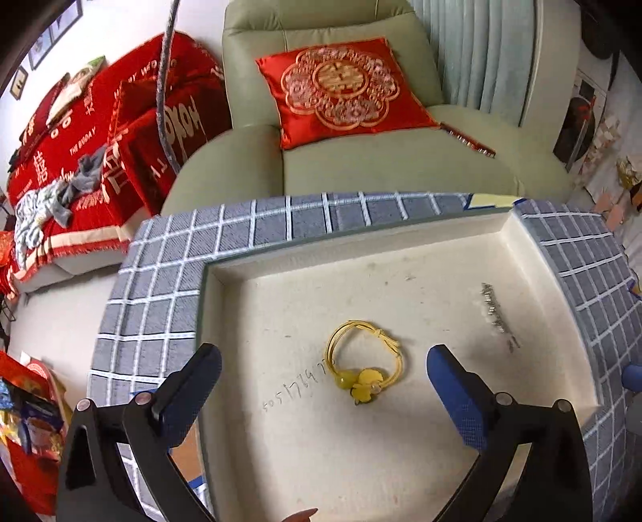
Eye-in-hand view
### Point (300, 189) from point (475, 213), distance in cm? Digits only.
32.8

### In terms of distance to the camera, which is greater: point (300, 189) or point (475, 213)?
point (300, 189)

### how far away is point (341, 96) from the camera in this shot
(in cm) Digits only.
49.5

